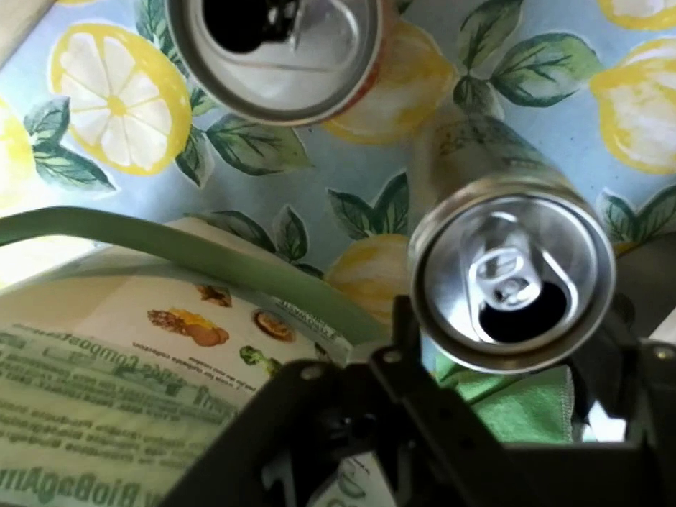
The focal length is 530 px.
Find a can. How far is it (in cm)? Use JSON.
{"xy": [513, 270], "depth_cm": 13.9}
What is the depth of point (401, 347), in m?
0.13
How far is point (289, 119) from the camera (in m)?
0.14
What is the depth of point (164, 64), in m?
0.28
